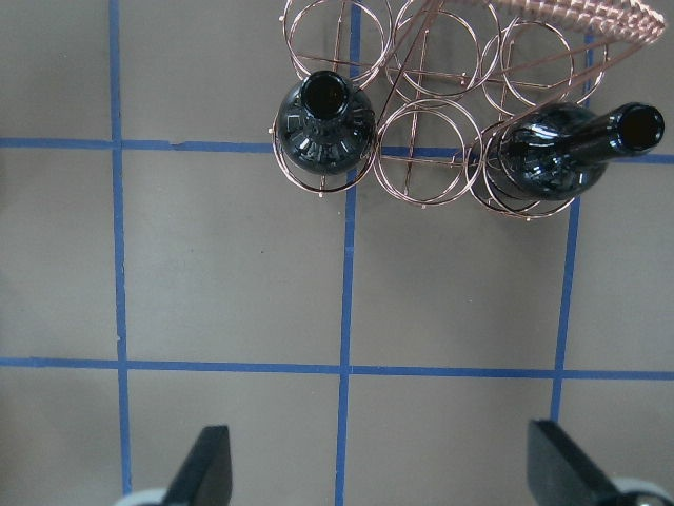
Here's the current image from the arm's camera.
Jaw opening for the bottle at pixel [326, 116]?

6.9 cm

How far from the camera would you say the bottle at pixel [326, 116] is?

25.3 cm

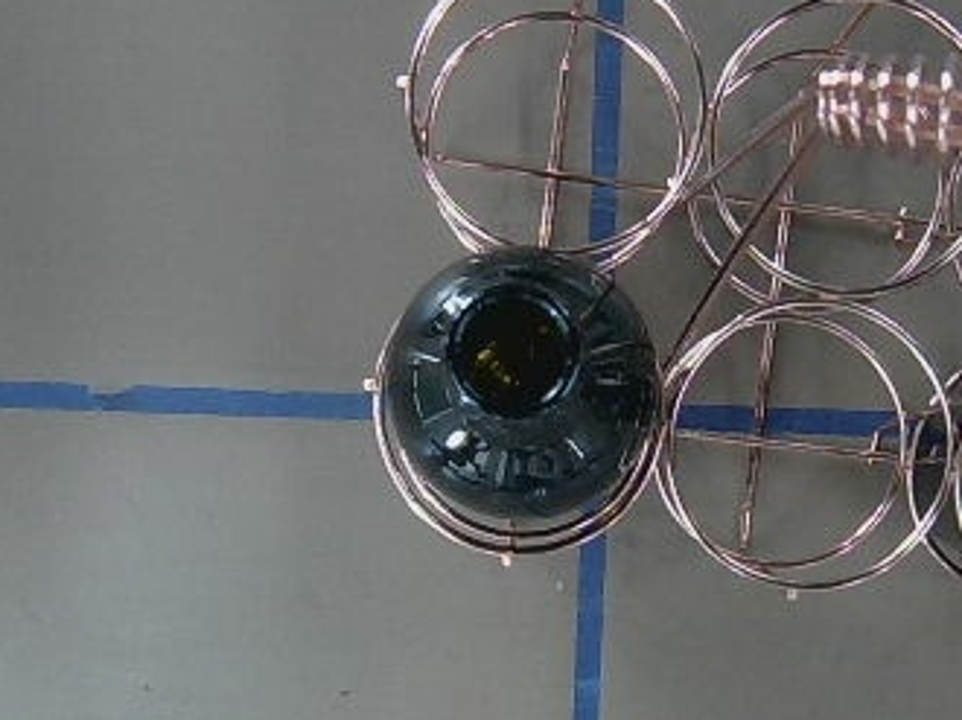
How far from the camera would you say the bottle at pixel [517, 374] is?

25.4 cm

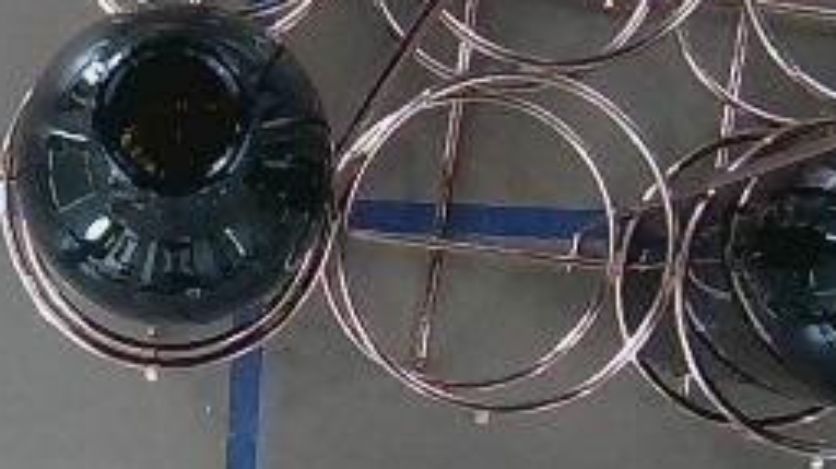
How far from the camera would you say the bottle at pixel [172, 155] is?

24.1 cm

